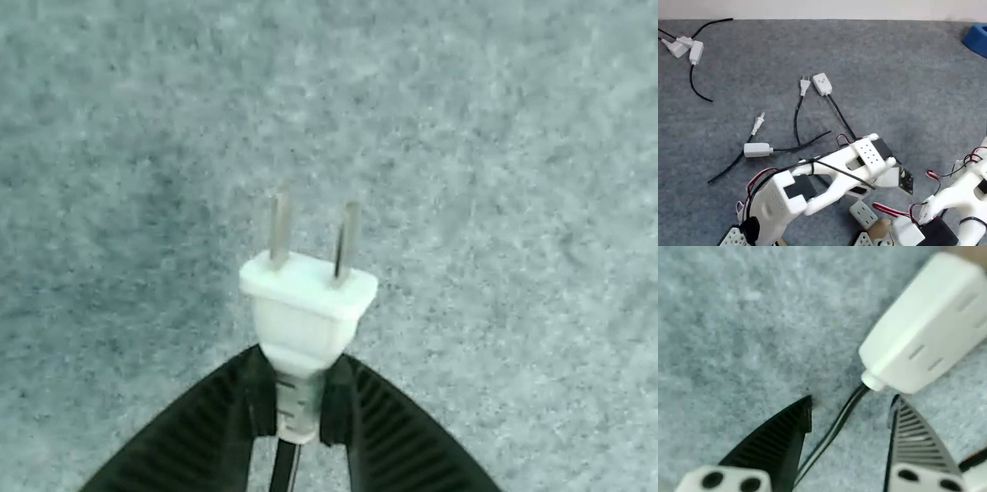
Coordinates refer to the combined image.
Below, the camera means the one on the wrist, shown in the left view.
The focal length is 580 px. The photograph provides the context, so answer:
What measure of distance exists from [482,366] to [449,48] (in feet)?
0.290

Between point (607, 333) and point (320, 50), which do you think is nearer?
point (320, 50)

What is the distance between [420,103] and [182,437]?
0.337 ft

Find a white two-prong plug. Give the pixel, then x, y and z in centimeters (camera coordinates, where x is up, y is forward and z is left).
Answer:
(307,292), at (-0.8, 10.2, 0.4)

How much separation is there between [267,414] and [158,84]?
0.084m

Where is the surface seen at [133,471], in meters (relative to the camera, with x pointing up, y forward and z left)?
(-0.034, 0.087, 0.029)

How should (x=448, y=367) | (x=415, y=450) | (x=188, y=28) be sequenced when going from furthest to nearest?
(x=448, y=367) > (x=188, y=28) > (x=415, y=450)

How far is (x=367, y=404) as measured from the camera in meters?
0.108

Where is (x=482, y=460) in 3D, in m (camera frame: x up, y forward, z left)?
(-0.064, 0.170, -0.046)

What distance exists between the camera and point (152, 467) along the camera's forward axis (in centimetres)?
8.8

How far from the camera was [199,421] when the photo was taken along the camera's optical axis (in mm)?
99

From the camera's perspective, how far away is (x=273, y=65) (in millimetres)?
147

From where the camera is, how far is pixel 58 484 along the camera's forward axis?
15.5 centimetres

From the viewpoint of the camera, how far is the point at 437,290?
16.2 centimetres

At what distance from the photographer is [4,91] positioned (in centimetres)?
14.0

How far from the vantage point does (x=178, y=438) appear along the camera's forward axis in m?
0.095

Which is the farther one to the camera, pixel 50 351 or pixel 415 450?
pixel 50 351

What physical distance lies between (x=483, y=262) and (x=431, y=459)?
80 mm
